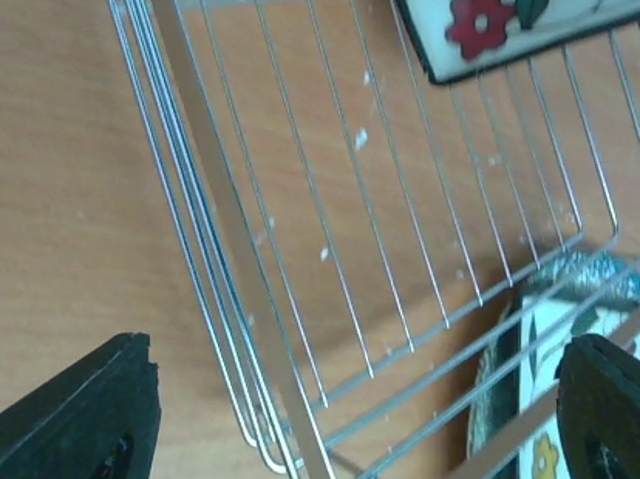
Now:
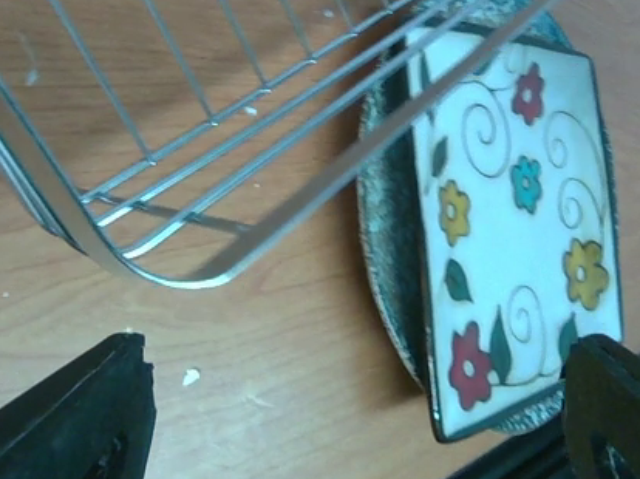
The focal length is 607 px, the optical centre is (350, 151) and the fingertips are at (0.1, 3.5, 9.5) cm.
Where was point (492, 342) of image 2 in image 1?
out of view
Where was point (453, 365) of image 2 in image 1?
out of view
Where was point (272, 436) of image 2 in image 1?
out of view
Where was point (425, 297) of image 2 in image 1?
out of view
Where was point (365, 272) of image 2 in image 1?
out of view
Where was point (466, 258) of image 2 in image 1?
out of view
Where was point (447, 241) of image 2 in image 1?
out of view
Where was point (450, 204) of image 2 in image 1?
[542, 457]
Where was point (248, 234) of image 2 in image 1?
out of view
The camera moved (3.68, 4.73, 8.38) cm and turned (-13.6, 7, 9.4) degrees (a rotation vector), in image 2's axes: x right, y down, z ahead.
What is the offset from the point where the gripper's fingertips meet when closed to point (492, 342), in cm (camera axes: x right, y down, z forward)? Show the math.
In image 1: out of view, so can't triangulate
Estimated depth ≈ 33.4 cm
Right of the camera = (x − centre x) × depth / focal length = (492 − 350) × 33.4 / 607 = 7.8 cm
Down from the camera = (y − centre y) × depth / focal length = (342 − 151) × 33.4 / 607 = 10.5 cm
Offset = (right, down, depth) − fingertips = (7.8, 10.5, 33.4) − (0.1, 3.5, 9.5) = (7.7, 7.0, 23.9) cm
If I closed now, would that point be between the fingertips? no
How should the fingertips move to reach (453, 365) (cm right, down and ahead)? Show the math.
In image 1: out of view, so can't triangulate
Estimated depth ≈ 30.5 cm
Right of the camera = (x − centre x) × depth / focal length = (453 − 350) × 30.5 / 607 = 5.2 cm
Down from the camera = (y − centre y) × depth / focal length = (365 − 151) × 30.5 / 607 = 10.8 cm
Offset = (right, down, depth) − fingertips = (5.2, 10.8, 30.5) − (0.1, 3.5, 9.5) = (5.1, 7.3, 21.0) cm
If I closed now, would that point be between the fingertips? no
